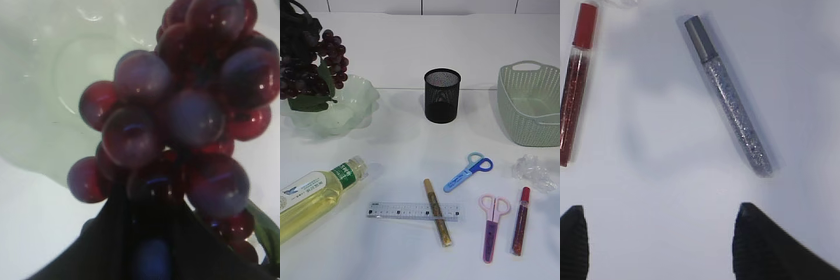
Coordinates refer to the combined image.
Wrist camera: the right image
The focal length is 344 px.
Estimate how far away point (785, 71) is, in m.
0.252
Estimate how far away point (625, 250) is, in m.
0.301
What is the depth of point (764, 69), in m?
0.254
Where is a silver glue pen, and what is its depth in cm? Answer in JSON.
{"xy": [730, 104], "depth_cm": 25.3}
